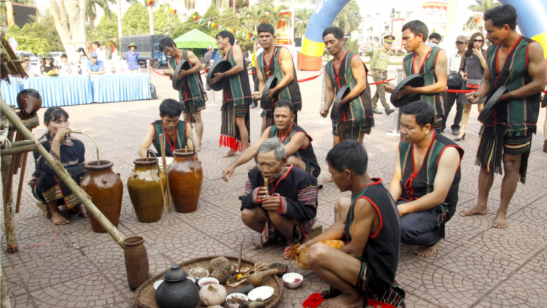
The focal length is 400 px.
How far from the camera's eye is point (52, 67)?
464 inches

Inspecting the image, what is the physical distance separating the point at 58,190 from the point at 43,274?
3.61ft

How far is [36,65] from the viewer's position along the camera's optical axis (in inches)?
473

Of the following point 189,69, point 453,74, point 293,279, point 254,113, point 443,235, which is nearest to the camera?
point 293,279

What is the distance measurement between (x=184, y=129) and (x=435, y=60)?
9.04 feet

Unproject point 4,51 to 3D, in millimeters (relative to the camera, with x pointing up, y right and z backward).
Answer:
(681, -1792, -2666)

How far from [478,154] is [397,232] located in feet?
6.96

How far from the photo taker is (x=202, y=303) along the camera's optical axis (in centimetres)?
243

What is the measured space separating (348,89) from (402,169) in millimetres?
1663

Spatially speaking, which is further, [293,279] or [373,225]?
[293,279]

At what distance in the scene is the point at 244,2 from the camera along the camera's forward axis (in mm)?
58031

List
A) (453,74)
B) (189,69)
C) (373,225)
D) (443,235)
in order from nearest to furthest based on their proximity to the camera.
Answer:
(373,225), (443,235), (189,69), (453,74)

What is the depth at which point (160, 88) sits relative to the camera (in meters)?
16.4

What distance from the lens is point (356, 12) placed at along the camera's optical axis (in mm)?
73375

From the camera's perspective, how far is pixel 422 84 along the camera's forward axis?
4.24m

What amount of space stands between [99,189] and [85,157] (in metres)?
2.92

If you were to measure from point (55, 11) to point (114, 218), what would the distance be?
700 inches

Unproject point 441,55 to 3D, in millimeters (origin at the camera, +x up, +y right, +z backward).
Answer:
(1009, 1730, -4125)

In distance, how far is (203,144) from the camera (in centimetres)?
716

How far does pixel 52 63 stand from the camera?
39.0 feet

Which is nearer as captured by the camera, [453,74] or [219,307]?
[219,307]

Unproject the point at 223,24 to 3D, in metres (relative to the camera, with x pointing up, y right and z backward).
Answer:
(13.92, -5.37, -43.12)

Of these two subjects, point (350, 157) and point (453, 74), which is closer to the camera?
point (350, 157)
